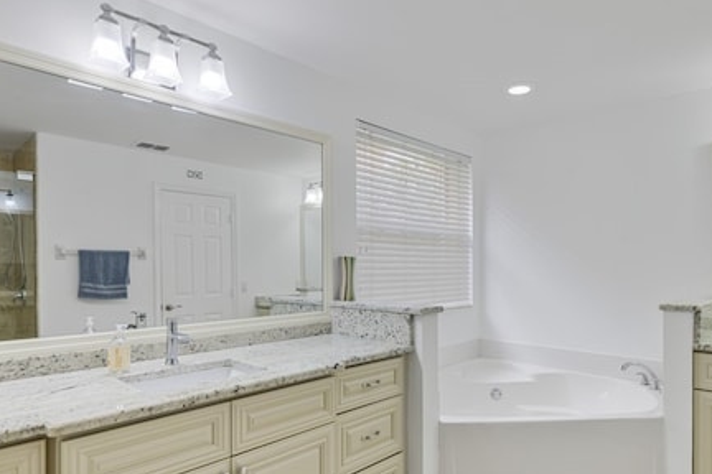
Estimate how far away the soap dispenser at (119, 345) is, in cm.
169.4
